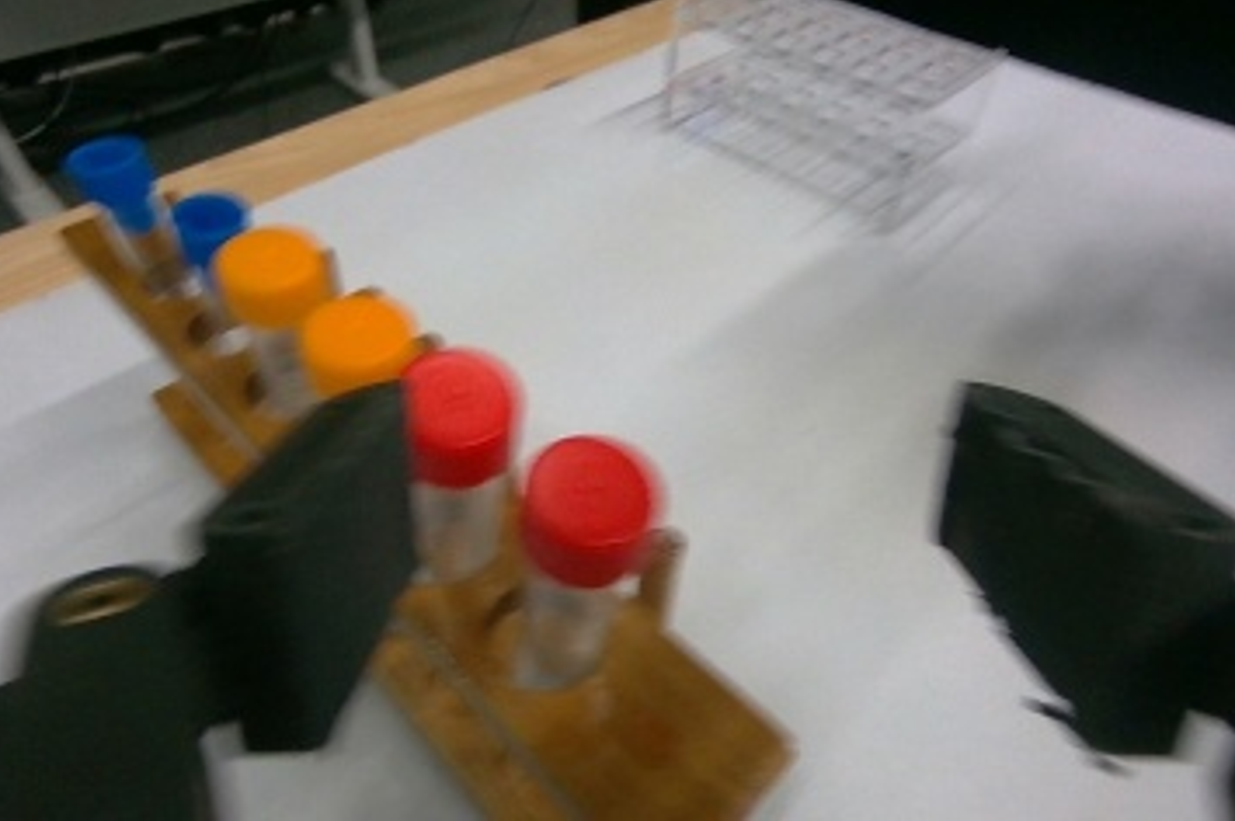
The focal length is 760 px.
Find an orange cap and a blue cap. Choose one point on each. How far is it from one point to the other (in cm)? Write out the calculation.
Orange cap: at (273, 273), depth ≈ 14.9 cm
Blue cap: at (109, 168), depth ≈ 18.0 cm
Gap across the image ≈ 6.1 cm
Depth gap = 18.0 - 14.9 = 3.1 cm
Total distance = √(gap across the image² + depth gap²) = √(6.1² + 3.1²) = 6.8 cm
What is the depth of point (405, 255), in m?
0.363
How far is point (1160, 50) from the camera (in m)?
0.698
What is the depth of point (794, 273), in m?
0.366
